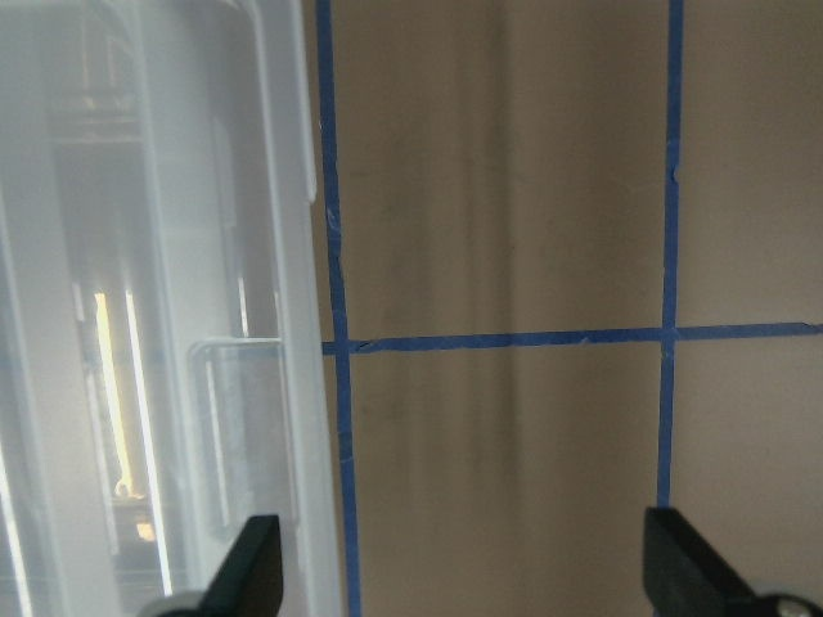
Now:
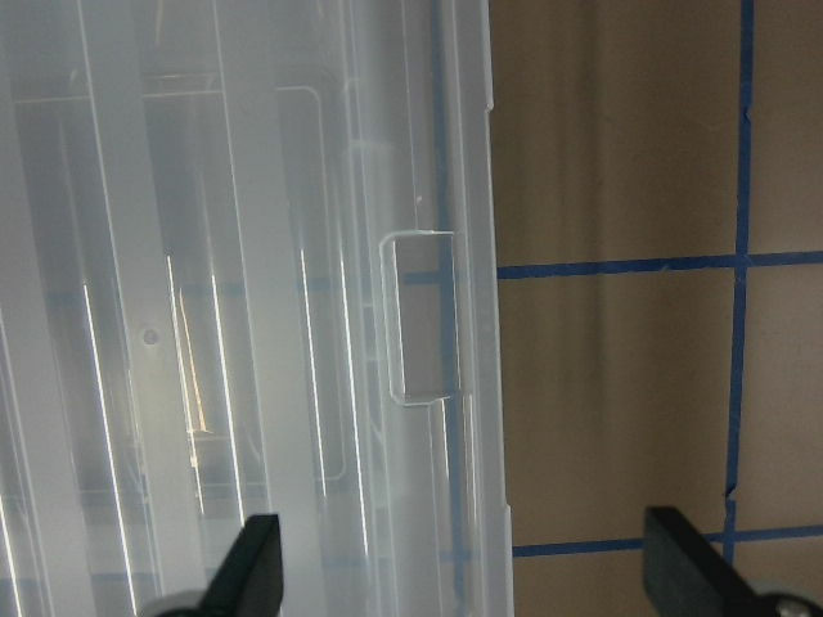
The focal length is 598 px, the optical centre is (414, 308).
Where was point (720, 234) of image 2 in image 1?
[645, 305]
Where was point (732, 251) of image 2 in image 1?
[658, 323]
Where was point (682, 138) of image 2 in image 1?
[602, 200]
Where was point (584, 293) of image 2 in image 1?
[496, 367]
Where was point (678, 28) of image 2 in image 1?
[597, 81]
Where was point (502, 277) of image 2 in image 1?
[405, 349]
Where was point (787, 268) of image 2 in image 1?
[719, 341]
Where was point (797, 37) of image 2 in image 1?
[729, 92]
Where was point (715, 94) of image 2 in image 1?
[639, 153]
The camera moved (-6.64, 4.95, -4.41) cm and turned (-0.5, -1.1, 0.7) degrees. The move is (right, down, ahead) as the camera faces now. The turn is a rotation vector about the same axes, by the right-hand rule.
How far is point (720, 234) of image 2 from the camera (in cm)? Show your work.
Same point in image 1: (645, 305)
Lens distortion: small
Without the rotation = (645, 305) rotated by (0.5, 1.1, -0.7) degrees = (658, 297)
Parallax in y = 297 - 234 = 63 px
Pixels from centre = 297 - 308 = -11 px
Depth = (focal length * move down - pixels from centre * move ahead) / parallax = (598 * 4.95 - (-11) * (-4.41)) / 63 = (2960.1 - 48.51) / 63 = 2911.59 / 63 = 46.2 cm
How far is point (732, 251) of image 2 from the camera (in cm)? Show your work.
Same point in image 1: (658, 323)
Lens distortion: small
Without the rotation = (658, 323) rotated by (0.5, 1.1, -0.7) degrees = (672, 315)
Parallax in y = 315 - 251 = 64 px
Pixels from centre = 315 - 308 = 7 px
Depth = (focal length * move down - pixels from centre * move ahead) / parallax = (598 * 4.95 - 7 * (-4.41)) / 64 = (2960.1 - (-30.87)) / 64 = 2990.97 / 64 = 46.7 cm
